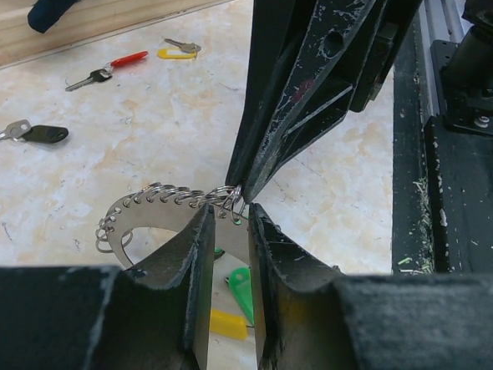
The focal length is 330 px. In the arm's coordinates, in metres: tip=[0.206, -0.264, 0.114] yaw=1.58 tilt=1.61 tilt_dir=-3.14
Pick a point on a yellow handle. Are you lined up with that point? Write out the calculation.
Yellow handle: at (228, 324)
Spot straight below the gripper: (231, 235)
Gap right in the picture ≈ -0.001 m
Gap up in the picture ≈ -0.021 m
Picture right, in the arm's axes = (cos(yaw), sin(yaw)) = (cos(1.58), sin(1.58)) = (-0.009, 1.000)
Picture up, in the arm's axes = (-sin(yaw), cos(yaw)) = (-1.000, -0.009)
Move = gap right * picture right + gap up * picture up = -0.001 * (-0.009, 1.000) + (-0.021) * (-1.000, -0.009) = (0.021, -0.001) m
New position = tip + move = (0.206, -0.264) + (0.021, -0.001) = (0.227, -0.265) m
Distance to move = sqrt(0.021^2 + (-0.001)^2) = 0.021 m
Lined up (within 0.02 m)? 0.021 >= 0.02, so no
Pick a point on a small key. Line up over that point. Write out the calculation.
Small key: at (18, 128)
Spot straight below the gripper: (231, 235)
Gap right in the picture ≈ -0.207 m
Gap up in the picture ≈ 0.154 m
Picture right, in the arm's axes = (cos(yaw), sin(yaw)) = (cos(1.58), sin(1.58)) = (-0.009, 1.000)
Picture up, in the arm's axes = (-sin(yaw), cos(yaw)) = (-1.000, -0.009)
Move = gap right * picture right + gap up * picture up = -0.207 * (-0.009, 1.000) + 0.154 * (-1.000, -0.009) = (-0.152, -0.208) m
New position = tip + move = (0.206, -0.264) + (-0.152, -0.208) = (0.054, -0.472) m
Distance to move = sqrt((-0.152)^2 + (-0.208)^2) = 0.258 m
Lined up to begin with (within 0.02 m)? 0.258 >= 0.02, so no
